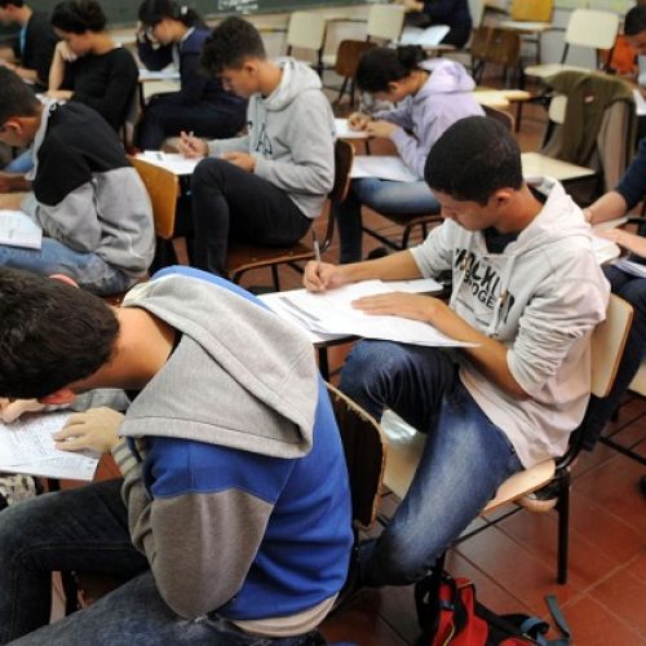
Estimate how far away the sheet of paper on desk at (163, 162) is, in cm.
271.9
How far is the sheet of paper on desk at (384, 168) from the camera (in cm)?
295.9
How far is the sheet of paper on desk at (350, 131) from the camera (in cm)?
311.0
